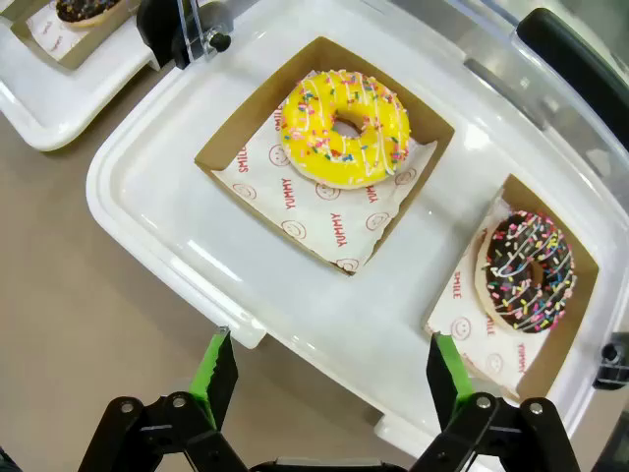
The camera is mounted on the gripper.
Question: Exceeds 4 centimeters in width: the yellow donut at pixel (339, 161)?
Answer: yep

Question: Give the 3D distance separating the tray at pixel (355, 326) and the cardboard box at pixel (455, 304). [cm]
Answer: 7.9 centimeters

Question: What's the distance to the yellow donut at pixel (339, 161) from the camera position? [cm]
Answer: 22.9 centimeters

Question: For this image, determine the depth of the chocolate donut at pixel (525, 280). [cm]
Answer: 22.5 centimeters

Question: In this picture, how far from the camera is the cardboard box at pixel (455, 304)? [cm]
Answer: 25.2 centimeters

